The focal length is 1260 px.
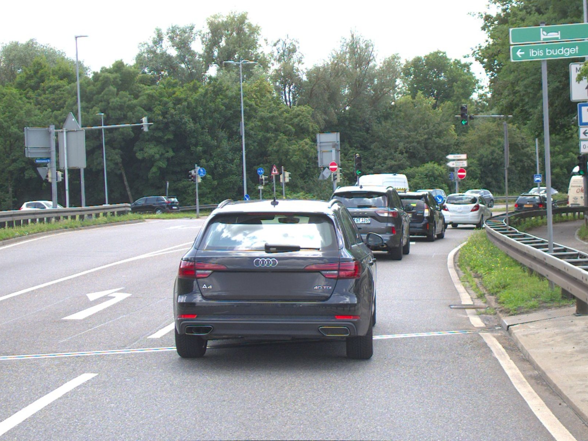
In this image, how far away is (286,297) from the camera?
10.3m

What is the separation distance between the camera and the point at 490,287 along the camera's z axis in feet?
63.3

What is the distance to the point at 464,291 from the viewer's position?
19.3 meters

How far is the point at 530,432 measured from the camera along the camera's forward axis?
807 cm

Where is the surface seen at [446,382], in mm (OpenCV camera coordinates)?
(1253, 1317, 10362)

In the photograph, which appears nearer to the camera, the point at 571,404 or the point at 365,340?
the point at 571,404

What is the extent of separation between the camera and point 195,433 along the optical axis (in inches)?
313

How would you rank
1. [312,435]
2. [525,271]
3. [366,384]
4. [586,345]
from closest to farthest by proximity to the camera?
[312,435] < [366,384] < [586,345] < [525,271]

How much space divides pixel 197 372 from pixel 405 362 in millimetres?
1984

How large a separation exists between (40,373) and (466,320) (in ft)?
19.9

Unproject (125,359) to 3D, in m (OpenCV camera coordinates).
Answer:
(-1.55, 1.27, 11.57)

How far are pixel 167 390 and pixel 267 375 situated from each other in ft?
3.35

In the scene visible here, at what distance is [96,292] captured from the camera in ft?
62.6

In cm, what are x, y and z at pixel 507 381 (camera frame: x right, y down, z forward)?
(173, 129, 1022)

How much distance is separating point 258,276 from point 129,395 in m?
1.54

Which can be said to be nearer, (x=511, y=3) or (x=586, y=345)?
(x=586, y=345)

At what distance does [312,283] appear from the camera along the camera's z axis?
10.3m

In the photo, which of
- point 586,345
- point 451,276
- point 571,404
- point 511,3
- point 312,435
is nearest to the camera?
point 312,435

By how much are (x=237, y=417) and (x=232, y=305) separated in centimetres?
190

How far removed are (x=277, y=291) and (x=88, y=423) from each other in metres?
2.48

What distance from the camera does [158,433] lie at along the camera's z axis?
792 centimetres

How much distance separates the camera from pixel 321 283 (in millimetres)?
10269

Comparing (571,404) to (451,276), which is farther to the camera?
(451,276)
